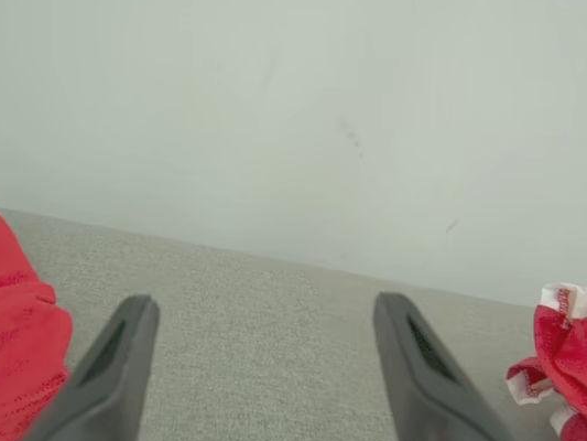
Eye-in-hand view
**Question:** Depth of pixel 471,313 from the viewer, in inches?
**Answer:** The camera is 16.9 in from pixel 471,313.

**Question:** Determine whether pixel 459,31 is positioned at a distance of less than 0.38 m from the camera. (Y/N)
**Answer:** N

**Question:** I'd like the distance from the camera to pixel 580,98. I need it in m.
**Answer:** I'd estimate 0.630 m.

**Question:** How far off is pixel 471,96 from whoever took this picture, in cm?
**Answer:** That's 61.3 cm.

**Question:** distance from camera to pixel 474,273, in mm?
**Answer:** About 722 mm.

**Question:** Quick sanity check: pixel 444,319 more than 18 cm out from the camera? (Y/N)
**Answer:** Y

